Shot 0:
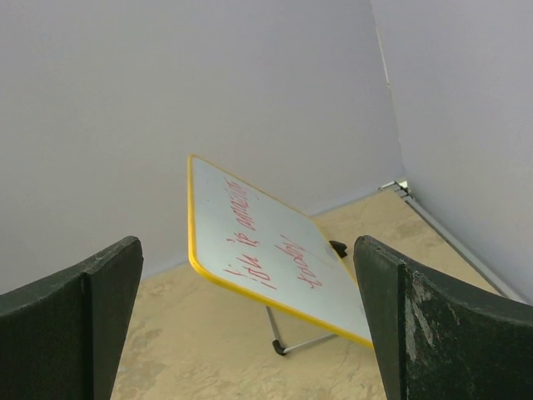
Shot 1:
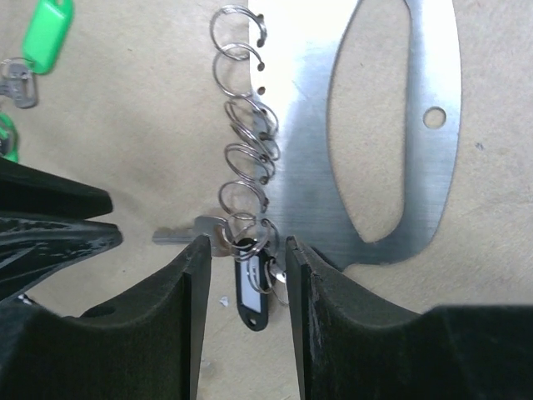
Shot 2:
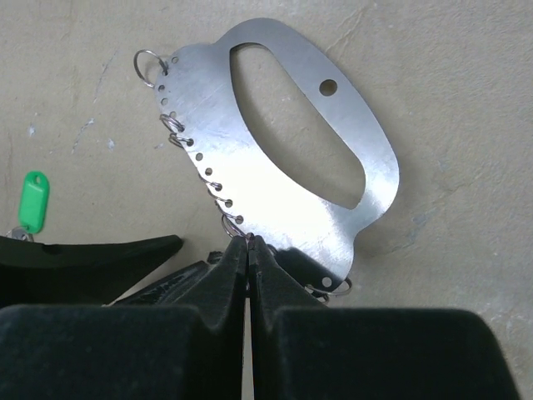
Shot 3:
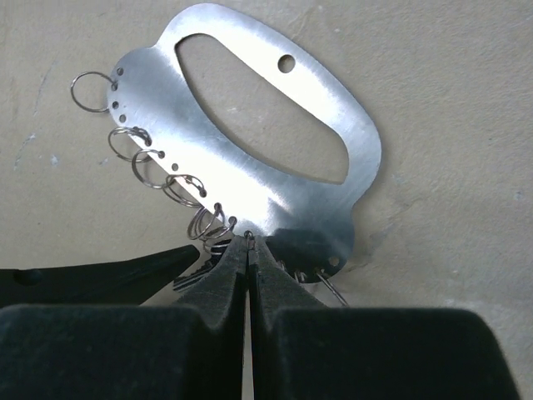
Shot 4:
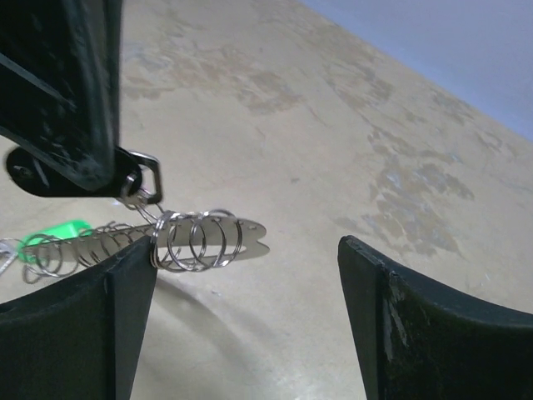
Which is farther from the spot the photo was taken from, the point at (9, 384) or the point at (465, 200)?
That would be the point at (465, 200).

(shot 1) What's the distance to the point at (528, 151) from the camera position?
Close to 13.7 cm.

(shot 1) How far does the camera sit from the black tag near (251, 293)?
Looks like 18.3 cm.

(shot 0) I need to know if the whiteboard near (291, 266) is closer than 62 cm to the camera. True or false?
True.

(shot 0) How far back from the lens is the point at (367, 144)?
74.7 cm, roughly.

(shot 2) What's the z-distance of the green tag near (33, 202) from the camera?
Looks like 25.5 cm.

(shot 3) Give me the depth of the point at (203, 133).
It's 17.9 cm away.

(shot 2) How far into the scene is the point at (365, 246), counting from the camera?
It's about 18.8 cm away.

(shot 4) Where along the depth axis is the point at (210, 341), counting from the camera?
I'd say 22.7 cm.

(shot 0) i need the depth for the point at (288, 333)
Looks like 52.4 cm.

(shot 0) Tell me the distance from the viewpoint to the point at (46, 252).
The camera is 78.2 cm from the point at (46, 252).

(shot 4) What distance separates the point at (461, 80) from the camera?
I'd estimate 54.4 cm.

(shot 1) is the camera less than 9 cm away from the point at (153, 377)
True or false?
True.

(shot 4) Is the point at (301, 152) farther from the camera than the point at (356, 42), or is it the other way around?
I'd go with the point at (356, 42).

